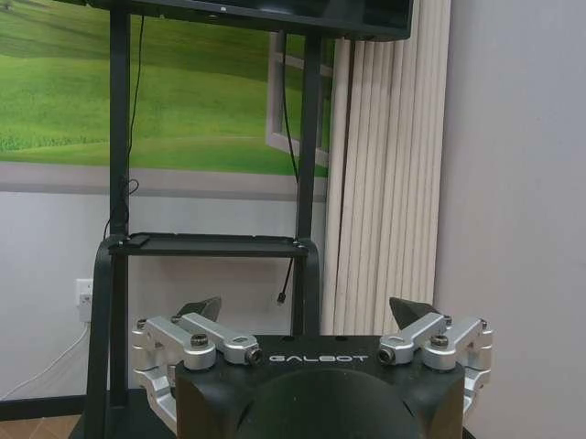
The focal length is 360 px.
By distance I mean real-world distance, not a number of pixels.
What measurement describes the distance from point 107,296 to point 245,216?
1.542 ft

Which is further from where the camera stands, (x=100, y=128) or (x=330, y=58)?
(x=330, y=58)

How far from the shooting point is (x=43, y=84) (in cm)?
98.8

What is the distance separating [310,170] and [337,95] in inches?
9.35

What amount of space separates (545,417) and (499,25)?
39.05 inches

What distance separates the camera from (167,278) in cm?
113.1

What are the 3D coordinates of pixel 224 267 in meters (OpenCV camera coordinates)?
(-0.209, 0.144, 1.167)

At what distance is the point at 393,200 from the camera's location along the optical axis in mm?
1106

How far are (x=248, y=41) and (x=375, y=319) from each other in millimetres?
955

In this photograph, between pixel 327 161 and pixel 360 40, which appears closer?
pixel 360 40

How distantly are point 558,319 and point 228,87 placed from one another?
41.49 inches

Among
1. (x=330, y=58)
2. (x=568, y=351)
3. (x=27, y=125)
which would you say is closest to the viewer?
(x=568, y=351)

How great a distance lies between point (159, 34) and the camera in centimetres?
103.7

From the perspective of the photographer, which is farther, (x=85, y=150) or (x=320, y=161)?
(x=320, y=161)

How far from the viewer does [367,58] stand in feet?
3.424

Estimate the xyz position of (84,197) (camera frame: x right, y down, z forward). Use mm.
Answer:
(-600, -78, 1046)

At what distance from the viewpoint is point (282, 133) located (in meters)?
1.152

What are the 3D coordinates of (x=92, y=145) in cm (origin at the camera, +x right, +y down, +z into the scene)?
(-57.2, -22.6, 103.3)

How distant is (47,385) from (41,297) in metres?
0.276

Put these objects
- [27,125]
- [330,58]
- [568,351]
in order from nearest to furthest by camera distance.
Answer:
[568,351] < [27,125] < [330,58]

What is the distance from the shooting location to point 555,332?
0.796m

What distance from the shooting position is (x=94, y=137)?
1.033m

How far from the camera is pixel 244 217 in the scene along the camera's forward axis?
1.159 m
